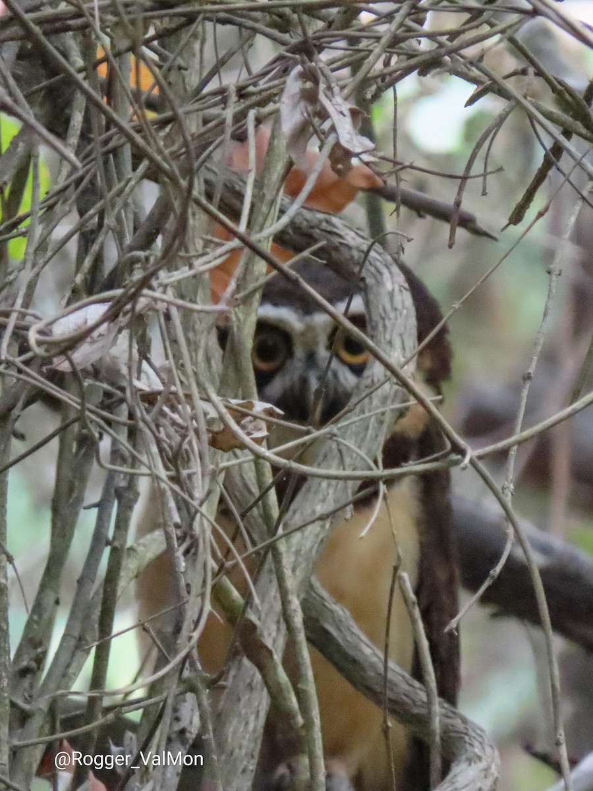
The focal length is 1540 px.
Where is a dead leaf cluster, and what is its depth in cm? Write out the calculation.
Location: (320, 118)
Edge pixels: (289, 74), (352, 166)
Size in the image = sqrt((352 - 289)**2 + (166 - 74)**2) = 112 px
Actual size ~ 6.2 cm
Depth = focal length * actual size / size in the image = 1540 * 6.2 / 112 = 85.2 cm
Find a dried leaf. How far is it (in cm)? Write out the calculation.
Location: (212, 416)
Edge pixels: (141, 399), (267, 430)
Size in the image = sqrt((267 - 141)**2 + (430 - 399)**2) = 130 px
Actual size ~ 7.3 cm
Depth = focal length * actual size / size in the image = 1540 * 7.3 / 130 = 86.5 cm
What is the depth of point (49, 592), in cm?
95.8
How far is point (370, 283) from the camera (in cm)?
109.2
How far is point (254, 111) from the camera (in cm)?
90.0
